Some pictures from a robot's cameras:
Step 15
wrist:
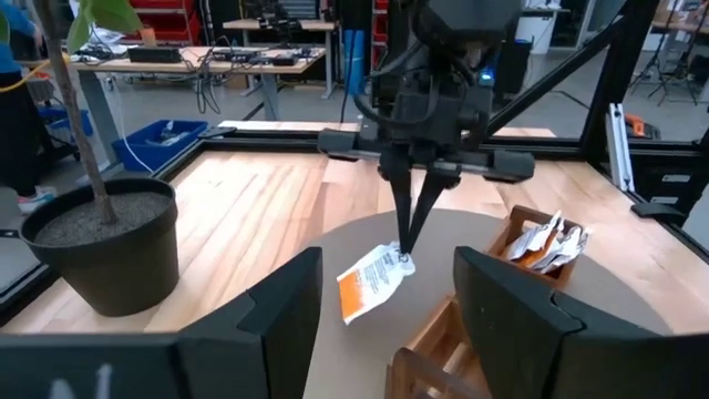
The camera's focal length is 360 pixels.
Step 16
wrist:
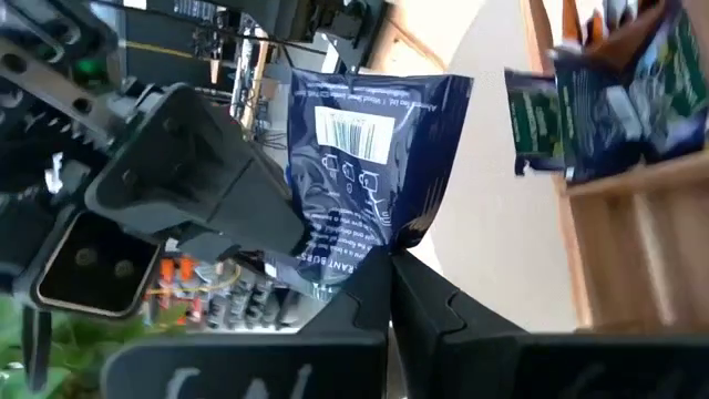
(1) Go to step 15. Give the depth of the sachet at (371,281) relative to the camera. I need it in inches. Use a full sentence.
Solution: The camera sees the sachet at (371,281) at a depth of 12.6 inches.
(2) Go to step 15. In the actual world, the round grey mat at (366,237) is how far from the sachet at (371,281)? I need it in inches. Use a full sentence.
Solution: The round grey mat at (366,237) and the sachet at (371,281) sit about 5.1 inches from each other.
